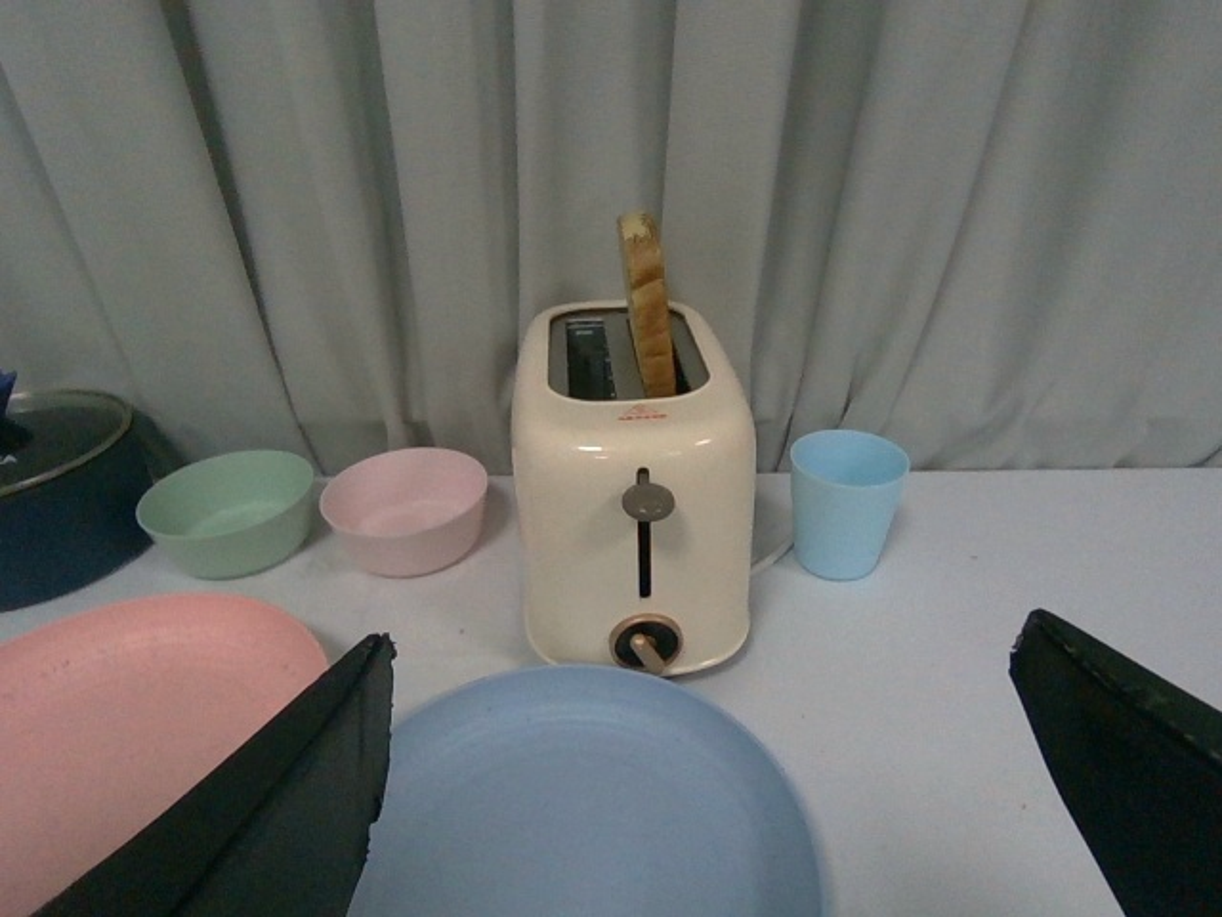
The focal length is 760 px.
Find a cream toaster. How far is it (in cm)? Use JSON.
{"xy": [634, 486], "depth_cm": 35.4}
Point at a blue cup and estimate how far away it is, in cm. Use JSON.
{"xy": [850, 543], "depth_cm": 49.3}
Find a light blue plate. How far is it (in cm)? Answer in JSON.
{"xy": [587, 791], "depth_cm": 37.1}
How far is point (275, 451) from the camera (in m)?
0.597
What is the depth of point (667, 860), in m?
0.338
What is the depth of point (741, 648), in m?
0.460
